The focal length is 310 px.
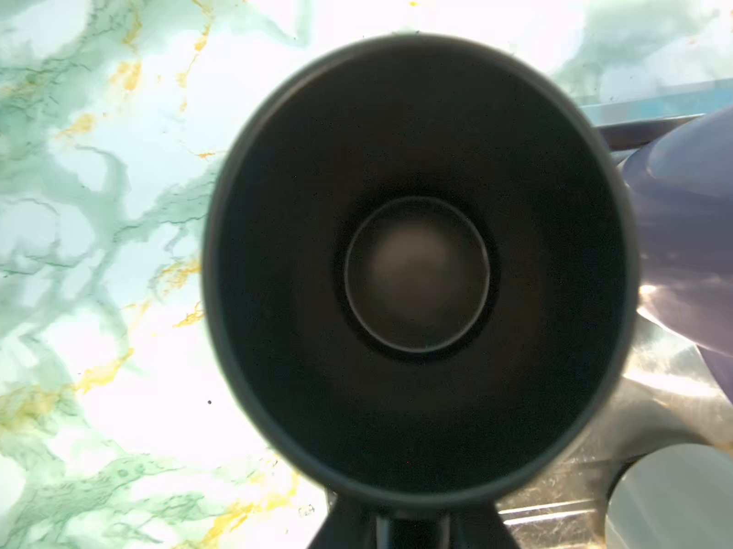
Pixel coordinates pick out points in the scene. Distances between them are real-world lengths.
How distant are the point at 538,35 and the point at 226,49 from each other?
6.05 inches

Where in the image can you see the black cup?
(418, 276)

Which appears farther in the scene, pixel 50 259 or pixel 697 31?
pixel 50 259

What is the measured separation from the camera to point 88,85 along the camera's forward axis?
0.549 feet

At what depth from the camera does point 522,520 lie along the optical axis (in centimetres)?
16.4

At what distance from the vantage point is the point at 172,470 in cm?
18.6

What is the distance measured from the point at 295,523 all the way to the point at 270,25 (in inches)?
9.49

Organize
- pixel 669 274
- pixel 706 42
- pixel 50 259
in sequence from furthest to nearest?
pixel 50 259, pixel 706 42, pixel 669 274

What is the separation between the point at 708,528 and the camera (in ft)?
0.36

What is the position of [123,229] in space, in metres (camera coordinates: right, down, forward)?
(-0.120, -0.022, 0.174)

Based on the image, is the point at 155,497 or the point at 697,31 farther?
the point at 155,497

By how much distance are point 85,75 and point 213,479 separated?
0.20 metres

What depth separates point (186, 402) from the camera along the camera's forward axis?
0.592 feet

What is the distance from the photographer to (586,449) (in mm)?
154

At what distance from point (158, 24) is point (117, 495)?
226mm

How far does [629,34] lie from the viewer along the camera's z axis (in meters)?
0.13

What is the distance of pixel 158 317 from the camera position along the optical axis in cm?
17.7

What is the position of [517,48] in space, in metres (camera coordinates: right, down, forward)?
(0.074, -0.104, 0.136)
